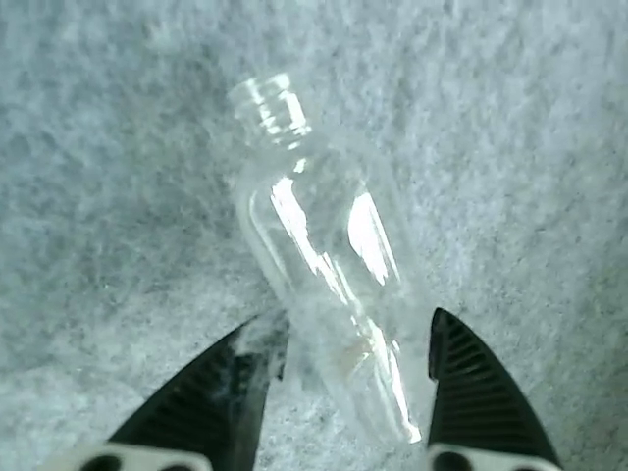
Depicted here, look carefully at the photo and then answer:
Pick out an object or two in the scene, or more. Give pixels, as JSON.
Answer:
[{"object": "clear bottle", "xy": [323, 235]}]

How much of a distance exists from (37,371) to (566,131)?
19.4 cm

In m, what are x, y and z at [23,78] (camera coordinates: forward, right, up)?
(0.099, -0.068, 0.035)

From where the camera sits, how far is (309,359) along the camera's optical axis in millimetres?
150

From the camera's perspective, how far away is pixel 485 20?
0.141 metres

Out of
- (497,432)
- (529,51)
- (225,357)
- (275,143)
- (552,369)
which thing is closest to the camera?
(497,432)

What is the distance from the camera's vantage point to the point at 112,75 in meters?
0.106

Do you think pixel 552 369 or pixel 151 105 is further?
pixel 552 369

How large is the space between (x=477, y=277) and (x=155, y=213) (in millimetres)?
123

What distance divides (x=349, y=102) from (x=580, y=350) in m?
0.181

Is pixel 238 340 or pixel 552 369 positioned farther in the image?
pixel 552 369

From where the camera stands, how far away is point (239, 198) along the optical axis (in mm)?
127

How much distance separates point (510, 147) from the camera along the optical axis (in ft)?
0.531

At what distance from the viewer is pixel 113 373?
0.130 m

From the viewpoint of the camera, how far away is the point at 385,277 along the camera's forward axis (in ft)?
0.487

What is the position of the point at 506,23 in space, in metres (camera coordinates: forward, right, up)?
(0.144, 0.059, 0.069)

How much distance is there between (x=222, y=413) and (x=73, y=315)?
59mm

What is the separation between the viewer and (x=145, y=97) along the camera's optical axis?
11.0 centimetres
